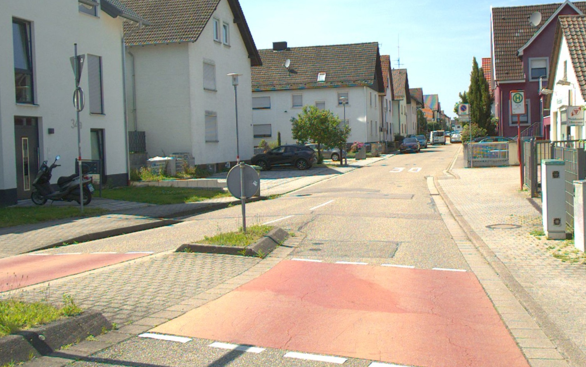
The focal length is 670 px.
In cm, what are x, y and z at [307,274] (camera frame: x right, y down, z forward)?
(20, 117, 907)

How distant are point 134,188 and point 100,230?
13068mm

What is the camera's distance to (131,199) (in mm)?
21983

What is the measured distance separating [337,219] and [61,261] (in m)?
6.47

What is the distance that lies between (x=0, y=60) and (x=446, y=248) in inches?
562

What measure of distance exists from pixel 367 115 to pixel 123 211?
50840 millimetres

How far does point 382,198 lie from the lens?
21.1m

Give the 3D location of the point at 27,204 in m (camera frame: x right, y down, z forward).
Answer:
(-7.89, 0.57, 20.32)

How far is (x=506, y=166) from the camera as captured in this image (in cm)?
3667

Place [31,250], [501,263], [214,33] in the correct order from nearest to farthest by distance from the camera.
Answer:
[501,263] → [31,250] → [214,33]

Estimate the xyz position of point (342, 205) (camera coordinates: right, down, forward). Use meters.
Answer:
(1.43, 0.59, 19.11)

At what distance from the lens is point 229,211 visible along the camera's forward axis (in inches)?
784

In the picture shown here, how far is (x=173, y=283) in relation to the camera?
8.39m

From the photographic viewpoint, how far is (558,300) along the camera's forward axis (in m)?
7.34

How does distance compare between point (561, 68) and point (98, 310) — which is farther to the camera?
point (561, 68)

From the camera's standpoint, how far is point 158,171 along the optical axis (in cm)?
3331

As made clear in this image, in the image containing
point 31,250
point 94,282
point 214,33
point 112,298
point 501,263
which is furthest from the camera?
point 214,33

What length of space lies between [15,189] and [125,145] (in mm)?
9407

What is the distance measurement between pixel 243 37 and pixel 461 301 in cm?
3820

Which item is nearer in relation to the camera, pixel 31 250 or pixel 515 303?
pixel 515 303

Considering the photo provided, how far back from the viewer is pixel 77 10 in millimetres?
23079

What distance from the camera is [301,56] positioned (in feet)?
236

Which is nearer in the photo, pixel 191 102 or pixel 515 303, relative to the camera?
pixel 515 303
